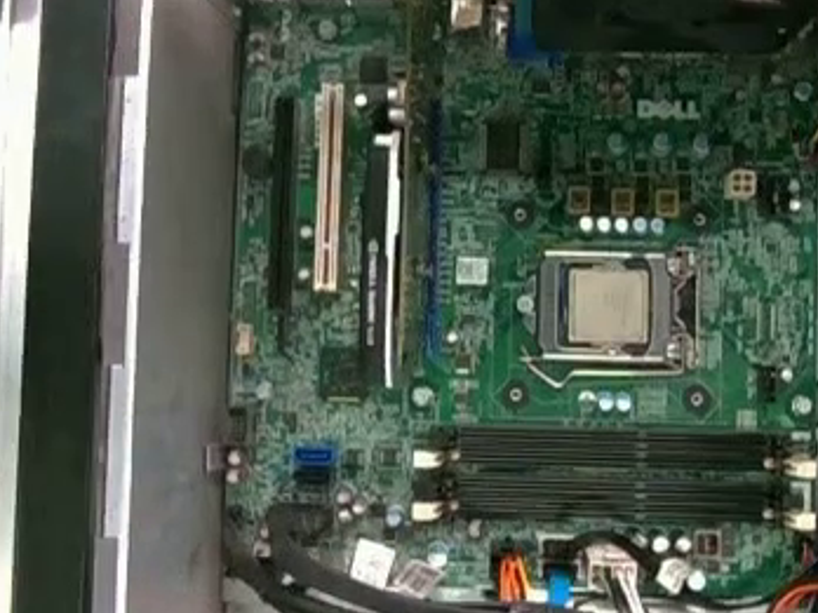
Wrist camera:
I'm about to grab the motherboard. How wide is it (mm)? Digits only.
242
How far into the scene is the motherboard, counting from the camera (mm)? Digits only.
388
